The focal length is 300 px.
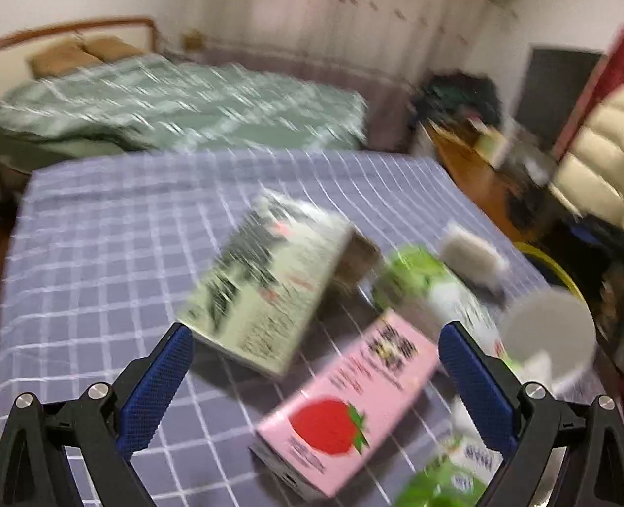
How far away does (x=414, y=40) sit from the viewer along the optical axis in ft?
7.420

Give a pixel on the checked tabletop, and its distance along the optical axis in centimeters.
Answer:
(108, 234), 24.6 centimeters

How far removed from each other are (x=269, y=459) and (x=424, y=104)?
2.495 meters

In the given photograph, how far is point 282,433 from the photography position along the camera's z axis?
12.5 centimetres

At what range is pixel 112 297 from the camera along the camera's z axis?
199 millimetres

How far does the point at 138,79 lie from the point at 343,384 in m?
1.991

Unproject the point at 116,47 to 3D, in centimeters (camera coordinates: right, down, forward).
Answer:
(-148.8, -154.6, 153.6)

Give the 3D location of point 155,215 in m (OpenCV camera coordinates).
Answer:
(-0.162, -0.039, 0.282)

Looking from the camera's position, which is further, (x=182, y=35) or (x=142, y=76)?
(x=182, y=35)

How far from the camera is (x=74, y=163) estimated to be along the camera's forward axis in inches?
10.95

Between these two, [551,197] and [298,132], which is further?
[298,132]

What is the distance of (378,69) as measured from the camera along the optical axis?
250.7 cm

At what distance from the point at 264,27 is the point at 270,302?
10.650 ft

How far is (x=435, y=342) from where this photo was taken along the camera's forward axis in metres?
0.214

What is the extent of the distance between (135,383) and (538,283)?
0.477 metres

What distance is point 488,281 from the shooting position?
0.296m

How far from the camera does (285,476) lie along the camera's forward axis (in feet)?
0.421

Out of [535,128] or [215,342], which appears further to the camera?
[535,128]
